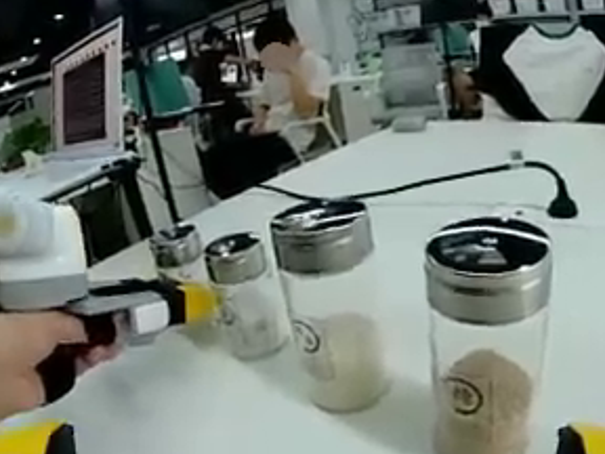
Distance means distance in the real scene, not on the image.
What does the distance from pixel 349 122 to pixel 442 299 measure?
3.387m

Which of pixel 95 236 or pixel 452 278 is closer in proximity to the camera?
pixel 452 278

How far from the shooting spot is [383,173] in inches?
29.11

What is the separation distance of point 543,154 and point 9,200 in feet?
2.487

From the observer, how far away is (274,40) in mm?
2087

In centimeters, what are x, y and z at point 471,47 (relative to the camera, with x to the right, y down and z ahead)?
(140.6, -151.2, 331.0)

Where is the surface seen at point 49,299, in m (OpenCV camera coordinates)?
(-0.162, 0.046, 0.248)

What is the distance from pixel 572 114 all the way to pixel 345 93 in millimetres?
2523

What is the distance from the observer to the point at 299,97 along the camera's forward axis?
7.057 ft

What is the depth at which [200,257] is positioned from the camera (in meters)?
0.367

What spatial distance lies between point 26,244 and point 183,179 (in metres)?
2.165

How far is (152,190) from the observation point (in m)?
2.130

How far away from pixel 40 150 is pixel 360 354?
3.385m

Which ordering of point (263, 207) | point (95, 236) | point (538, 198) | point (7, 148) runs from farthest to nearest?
point (7, 148) → point (95, 236) → point (263, 207) → point (538, 198)

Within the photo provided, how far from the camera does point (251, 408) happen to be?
274 millimetres

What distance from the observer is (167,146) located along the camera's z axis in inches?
86.98

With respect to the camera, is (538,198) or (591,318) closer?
(591,318)

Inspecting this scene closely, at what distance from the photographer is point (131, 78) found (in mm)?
1868

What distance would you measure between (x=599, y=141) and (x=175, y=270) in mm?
784

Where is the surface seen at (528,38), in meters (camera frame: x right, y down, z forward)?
(0.641, -0.541, 1.068)

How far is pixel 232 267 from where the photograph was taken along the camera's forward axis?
29.9 centimetres

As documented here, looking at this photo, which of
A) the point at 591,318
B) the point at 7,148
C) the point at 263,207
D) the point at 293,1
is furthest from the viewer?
the point at 293,1
